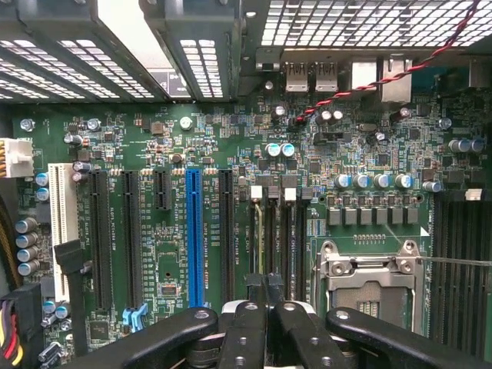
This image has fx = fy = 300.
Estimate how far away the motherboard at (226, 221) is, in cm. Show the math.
True span ≈ 27.7 cm
Opposite edges: (19, 232), (442, 210)
Apparent span = √((442 − 19)² + (232 − 210)²) = 424 px
Depth = focal length × true span ÷ apparent span = 300 × 27.7 ÷ 424 = 19.6 cm
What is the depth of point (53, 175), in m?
0.182
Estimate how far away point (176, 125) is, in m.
0.197
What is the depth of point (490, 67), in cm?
17.8
